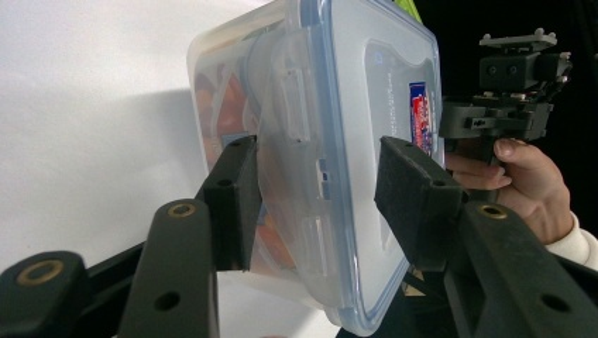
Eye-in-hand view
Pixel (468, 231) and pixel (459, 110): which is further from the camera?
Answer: pixel (459, 110)
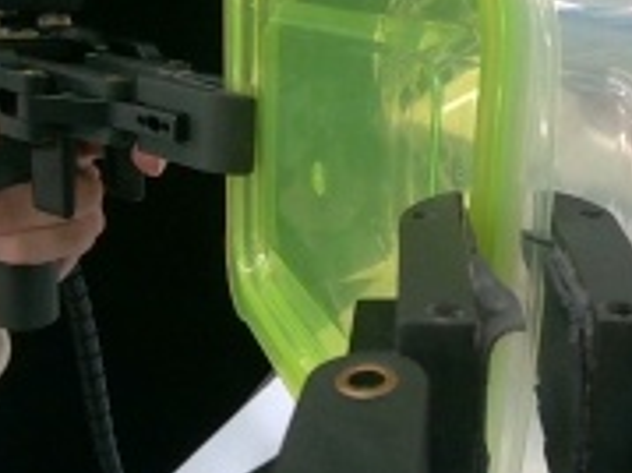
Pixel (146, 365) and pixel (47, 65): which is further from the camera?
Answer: pixel (146, 365)
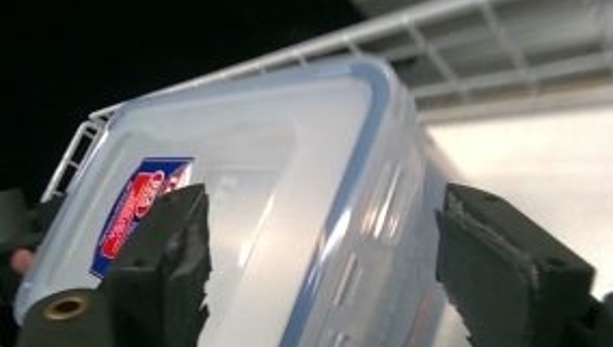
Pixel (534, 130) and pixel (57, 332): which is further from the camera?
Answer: pixel (534, 130)
